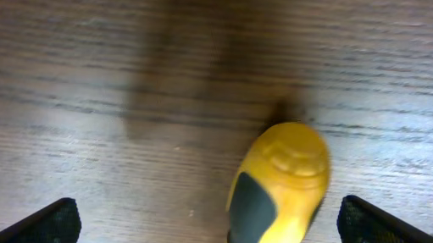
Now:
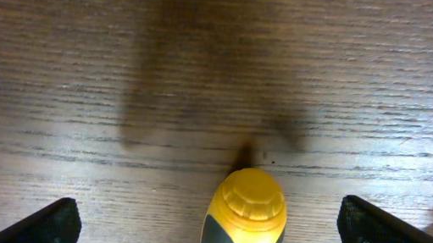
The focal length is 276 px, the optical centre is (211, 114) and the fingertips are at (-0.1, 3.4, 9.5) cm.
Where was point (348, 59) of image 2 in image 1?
out of view
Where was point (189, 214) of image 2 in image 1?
[213, 176]
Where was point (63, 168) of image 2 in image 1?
[78, 120]
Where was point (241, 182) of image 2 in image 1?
[285, 135]
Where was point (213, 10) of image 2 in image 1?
out of view
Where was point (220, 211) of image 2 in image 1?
[259, 167]
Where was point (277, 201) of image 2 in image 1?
[323, 157]
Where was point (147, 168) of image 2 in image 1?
[172, 123]
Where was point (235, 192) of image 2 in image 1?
[278, 145]
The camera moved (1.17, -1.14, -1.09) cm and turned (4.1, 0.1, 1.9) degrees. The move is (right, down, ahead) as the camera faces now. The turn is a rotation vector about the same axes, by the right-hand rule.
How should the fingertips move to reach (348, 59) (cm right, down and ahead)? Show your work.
Match in image 1: out of view, so can't triangulate
Estimated depth ≈ 9.2 cm
Right of the camera = (x - centre x) · depth / focal length = (348 - 211) · 9.2 / 276 = 4.6 cm
Down from the camera = (y - centre y) · depth / focal length = (59 - 114) · 9.2 / 276 = -1.8 cm
Offset = (right, down, depth) - fingertips = (4.6, -1.8, 9.2) - (-0.1, 3.4, 9.5) = (4.7, -5.2, -0.3) cm
If I closed now, would that point be between the fingertips? no
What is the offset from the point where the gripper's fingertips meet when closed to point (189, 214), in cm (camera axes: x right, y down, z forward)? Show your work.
Match in image 1: (213, 176)
Lens distortion: small
Corrected for the turn = (213, 176) rotated by (-4.1, -0.1, -1.9) degrees = (215, 197)
Disparity in x = 215 - 189 = 26 px
Pixels from centre = 215 - 211 = 4 px
Depth = (focal length · move right - pixels from centre · move ahead) / disparity = (276 · 1.17 - 4 · (-1.09)) / 26 = (322.92 - (-4.36)) / 26 = 327.28 / 26 = 12.6 cm
Right of the camera = (x - centre x) · depth / focal length = (189 - 211) · 12.6 / 276 = -1.0 cm
Down from the camera = (y - centre y) · depth / focal length = (214 - 114) · 12.6 / 276 = 4.6 cm
Offset = (right, down, depth) - fingertips = (-1.0, 4.6, 12.6) - (-0.1, 3.4, 9.5) = (-0.9, 1.2, 3.1) cm
If I closed now, would that point be between the fingertips? no
